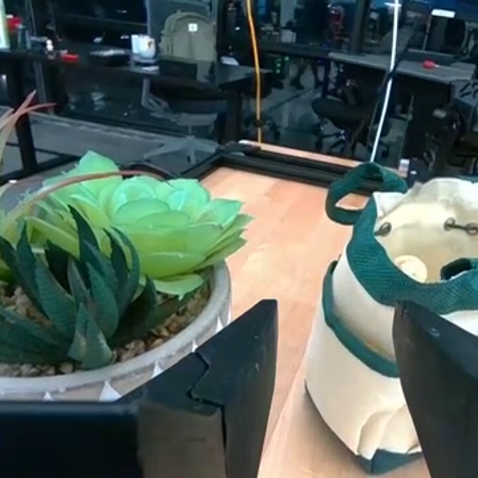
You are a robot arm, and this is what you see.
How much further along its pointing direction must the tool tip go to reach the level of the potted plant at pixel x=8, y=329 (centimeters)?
about 2.8 centimetres
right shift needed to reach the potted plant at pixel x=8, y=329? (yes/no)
no
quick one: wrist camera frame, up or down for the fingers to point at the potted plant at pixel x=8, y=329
down
